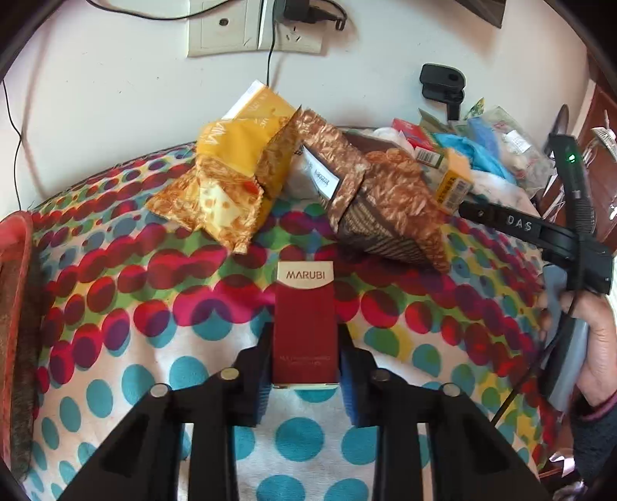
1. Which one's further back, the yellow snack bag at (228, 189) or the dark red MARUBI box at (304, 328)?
the yellow snack bag
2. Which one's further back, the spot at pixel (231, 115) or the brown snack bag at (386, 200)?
the spot at pixel (231, 115)
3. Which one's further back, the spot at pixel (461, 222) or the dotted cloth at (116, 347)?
the spot at pixel (461, 222)
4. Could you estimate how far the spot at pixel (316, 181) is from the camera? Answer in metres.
0.14 m
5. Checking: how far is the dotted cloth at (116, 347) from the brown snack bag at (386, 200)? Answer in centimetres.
17 cm
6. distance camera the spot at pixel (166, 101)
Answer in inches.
8 in
